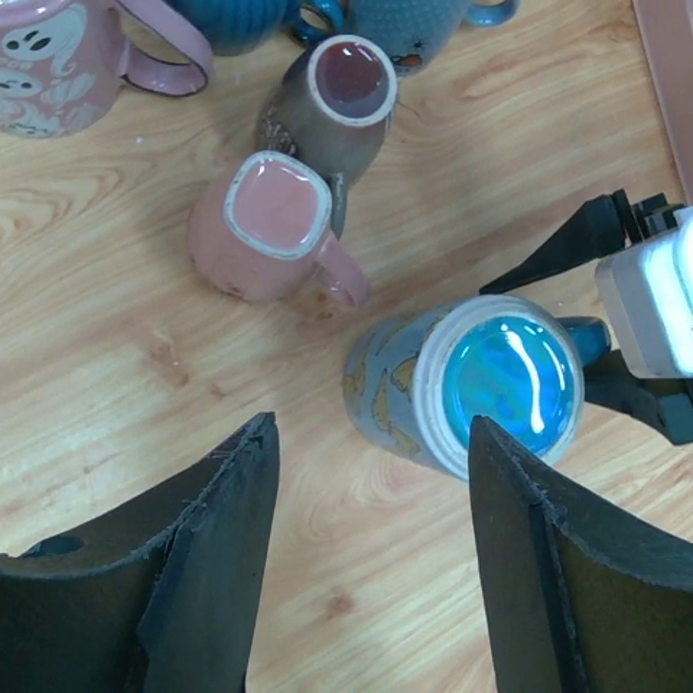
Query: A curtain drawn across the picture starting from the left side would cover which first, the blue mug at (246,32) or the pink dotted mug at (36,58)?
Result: The pink dotted mug
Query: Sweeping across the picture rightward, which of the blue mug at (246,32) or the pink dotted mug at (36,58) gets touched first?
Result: The pink dotted mug
